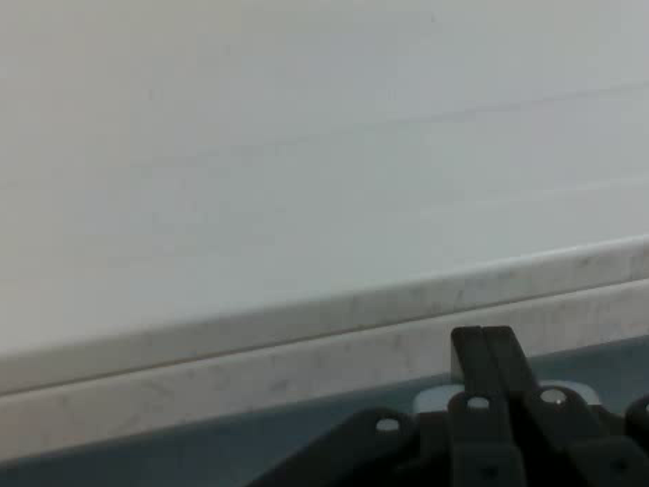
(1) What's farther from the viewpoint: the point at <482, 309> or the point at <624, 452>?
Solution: point at <482, 309>
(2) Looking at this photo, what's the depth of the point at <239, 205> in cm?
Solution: 21.7
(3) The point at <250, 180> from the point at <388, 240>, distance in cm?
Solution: 4.2
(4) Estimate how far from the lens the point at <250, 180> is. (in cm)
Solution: 22.3
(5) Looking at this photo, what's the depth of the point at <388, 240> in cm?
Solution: 20.7
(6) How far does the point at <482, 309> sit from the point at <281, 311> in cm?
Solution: 5.0
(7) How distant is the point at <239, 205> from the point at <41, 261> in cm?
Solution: 4.9
